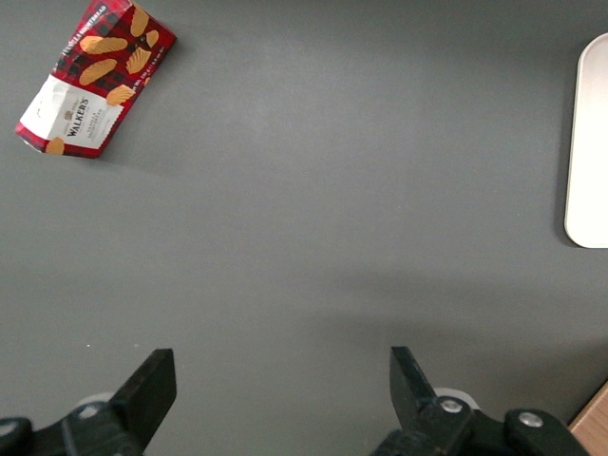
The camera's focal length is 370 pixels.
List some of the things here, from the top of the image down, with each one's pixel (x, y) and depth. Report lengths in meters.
red shortbread cookie box: [115, 48], 0.445 m
white rectangular tray: [586, 216], 0.486 m

